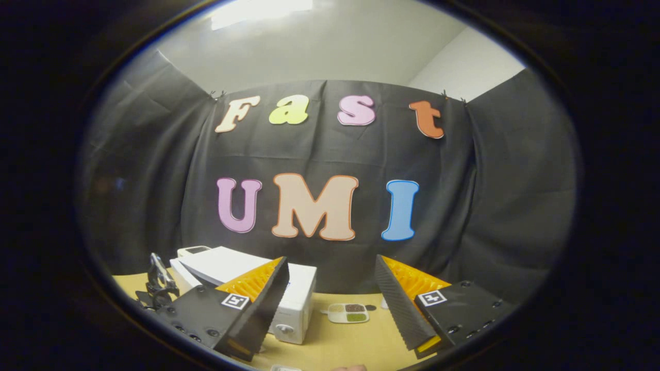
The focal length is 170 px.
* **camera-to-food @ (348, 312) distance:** 50.3 cm.
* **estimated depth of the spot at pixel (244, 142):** 75.0 cm.
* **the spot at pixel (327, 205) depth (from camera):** 68.9 cm.
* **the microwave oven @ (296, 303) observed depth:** 27.6 cm.
